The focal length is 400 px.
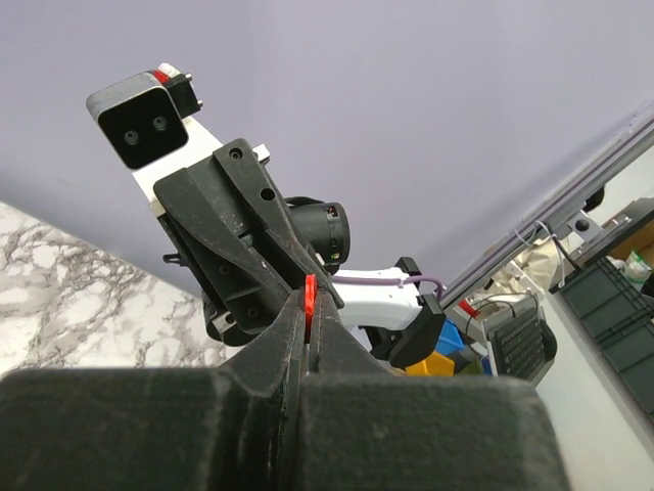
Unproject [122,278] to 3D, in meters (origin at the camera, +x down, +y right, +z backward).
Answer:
(0.056, -0.409, -0.784)

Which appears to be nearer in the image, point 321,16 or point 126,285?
point 321,16

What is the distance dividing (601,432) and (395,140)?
86.78 inches

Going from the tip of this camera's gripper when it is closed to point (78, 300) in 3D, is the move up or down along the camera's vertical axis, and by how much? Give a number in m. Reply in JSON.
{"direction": "down", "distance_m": 0.069}

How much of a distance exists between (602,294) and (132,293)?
2559mm

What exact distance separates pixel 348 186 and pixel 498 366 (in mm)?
427

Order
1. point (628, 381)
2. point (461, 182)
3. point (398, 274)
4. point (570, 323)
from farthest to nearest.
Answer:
point (570, 323) → point (628, 381) → point (461, 182) → point (398, 274)

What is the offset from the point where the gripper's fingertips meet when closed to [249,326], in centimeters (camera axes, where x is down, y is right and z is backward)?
(2.5, -3.9, -8.0)

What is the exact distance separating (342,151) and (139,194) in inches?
15.83

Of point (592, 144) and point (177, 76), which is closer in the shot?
point (177, 76)

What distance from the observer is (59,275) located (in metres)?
0.71

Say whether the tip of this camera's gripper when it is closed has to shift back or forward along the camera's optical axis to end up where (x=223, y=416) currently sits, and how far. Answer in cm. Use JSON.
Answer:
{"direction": "back", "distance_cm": 10.8}

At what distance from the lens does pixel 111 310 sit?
0.72 metres

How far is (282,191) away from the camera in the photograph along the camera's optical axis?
2.486ft

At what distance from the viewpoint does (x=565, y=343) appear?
2450mm

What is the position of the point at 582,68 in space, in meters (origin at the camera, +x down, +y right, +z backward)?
(-0.288, 0.401, -0.626)

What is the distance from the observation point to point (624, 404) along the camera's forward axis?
2.04m

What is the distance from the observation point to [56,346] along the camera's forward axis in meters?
0.62

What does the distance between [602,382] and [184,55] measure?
2539 millimetres

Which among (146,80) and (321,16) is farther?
(321,16)

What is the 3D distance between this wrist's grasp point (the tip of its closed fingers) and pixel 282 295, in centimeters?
3.3

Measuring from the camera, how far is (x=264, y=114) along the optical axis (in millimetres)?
675

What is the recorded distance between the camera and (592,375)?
2.23m

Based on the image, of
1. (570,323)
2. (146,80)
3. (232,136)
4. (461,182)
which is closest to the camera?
(146,80)

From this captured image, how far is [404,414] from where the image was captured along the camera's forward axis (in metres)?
0.03

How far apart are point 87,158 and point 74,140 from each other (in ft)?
0.12

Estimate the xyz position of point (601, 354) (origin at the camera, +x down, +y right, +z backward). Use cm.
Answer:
(58.8, 153.7, -224.0)
